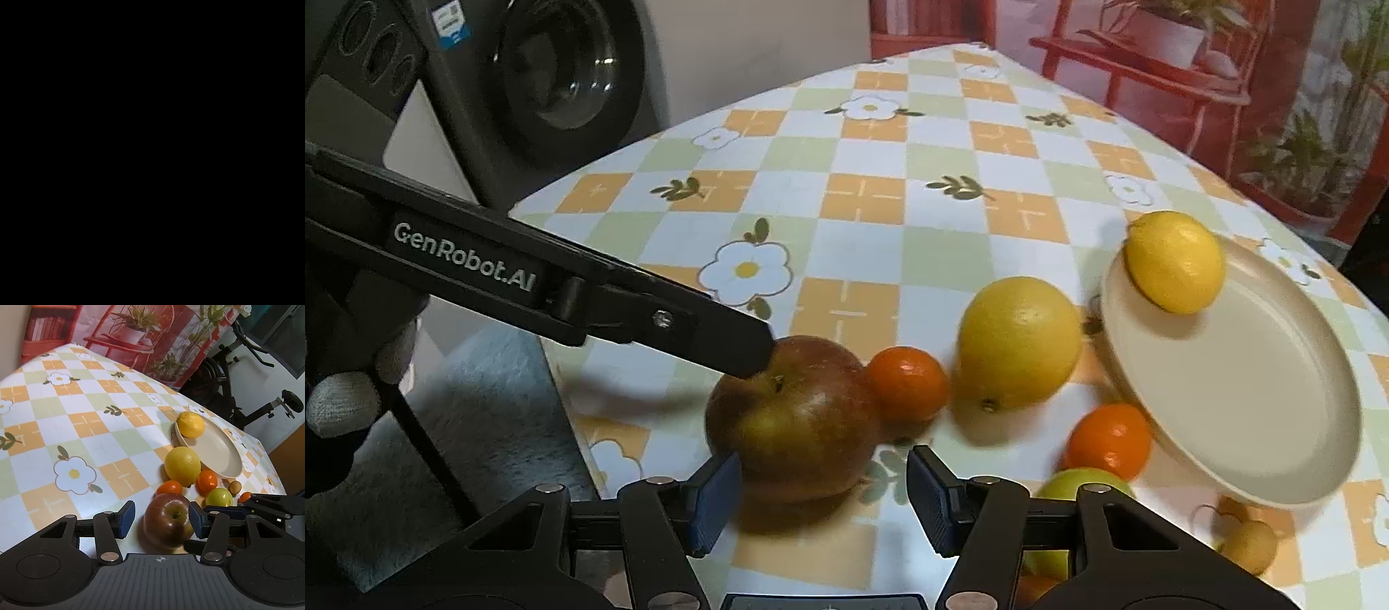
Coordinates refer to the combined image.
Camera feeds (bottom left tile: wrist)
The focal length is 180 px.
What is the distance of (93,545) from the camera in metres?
0.164

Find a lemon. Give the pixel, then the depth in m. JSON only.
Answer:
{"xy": [191, 424], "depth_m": 0.342}

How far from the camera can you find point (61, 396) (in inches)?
10.98

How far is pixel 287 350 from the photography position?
103.9 cm

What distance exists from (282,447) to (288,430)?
0.605m

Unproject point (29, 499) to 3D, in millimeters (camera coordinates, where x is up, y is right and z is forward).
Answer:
(-46, -139, 157)

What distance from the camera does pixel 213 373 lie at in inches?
50.32

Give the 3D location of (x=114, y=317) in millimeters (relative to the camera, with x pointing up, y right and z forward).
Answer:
(647, -184, 607)

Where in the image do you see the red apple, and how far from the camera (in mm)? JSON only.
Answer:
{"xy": [168, 520], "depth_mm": 158}

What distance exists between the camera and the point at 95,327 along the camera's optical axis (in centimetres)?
60.5

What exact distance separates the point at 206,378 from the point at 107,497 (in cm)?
142.4

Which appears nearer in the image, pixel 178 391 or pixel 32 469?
pixel 32 469

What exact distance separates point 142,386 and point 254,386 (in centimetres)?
135.9

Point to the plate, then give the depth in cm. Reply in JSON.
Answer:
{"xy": [221, 455], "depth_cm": 41.0}

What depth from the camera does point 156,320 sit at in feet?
2.384

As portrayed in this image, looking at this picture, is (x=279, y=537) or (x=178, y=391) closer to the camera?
(x=279, y=537)

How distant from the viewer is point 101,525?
88 mm

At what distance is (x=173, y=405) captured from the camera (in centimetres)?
46.9

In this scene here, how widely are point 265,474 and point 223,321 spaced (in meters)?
1.145

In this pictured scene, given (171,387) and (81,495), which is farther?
(171,387)
